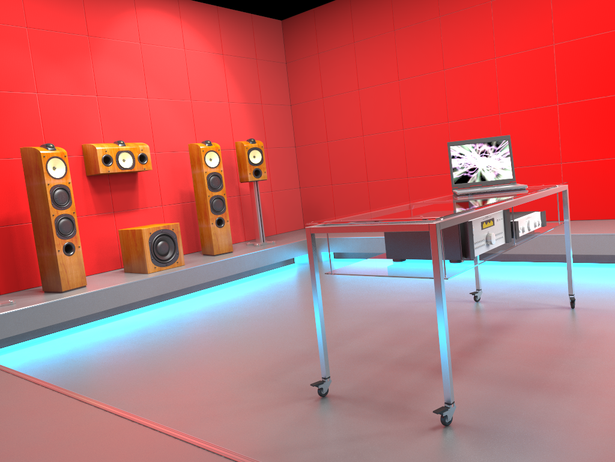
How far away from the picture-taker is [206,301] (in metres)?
4.15

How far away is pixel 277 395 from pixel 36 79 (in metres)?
3.39

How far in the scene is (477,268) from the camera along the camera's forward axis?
3.24 metres

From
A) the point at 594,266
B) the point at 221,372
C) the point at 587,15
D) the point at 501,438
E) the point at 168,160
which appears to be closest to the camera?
the point at 501,438

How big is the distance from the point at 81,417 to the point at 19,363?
1789mm

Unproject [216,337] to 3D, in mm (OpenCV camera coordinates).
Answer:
(-533, 620, 3118)

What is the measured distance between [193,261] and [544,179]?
3.18 meters

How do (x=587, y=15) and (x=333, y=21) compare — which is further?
(x=333, y=21)

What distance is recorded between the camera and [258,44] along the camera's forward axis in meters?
6.04

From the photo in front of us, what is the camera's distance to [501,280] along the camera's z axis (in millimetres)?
3769

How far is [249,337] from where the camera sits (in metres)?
3.03

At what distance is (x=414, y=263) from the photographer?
2126 millimetres

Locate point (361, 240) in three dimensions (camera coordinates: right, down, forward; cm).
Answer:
(51, 9, 508)

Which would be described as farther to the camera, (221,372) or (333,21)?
(333,21)

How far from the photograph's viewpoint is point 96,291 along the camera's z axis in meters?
3.69

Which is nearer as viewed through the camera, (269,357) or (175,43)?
(269,357)

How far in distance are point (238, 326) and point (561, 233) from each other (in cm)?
246

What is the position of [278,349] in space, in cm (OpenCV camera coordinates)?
(-15, 61, 277)

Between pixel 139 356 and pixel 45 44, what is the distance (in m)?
2.79

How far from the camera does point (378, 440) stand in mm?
1718

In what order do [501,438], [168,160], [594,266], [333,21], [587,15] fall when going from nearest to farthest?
[501,438]
[594,266]
[587,15]
[168,160]
[333,21]

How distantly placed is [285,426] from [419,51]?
436 cm

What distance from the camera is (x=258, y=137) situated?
237 inches
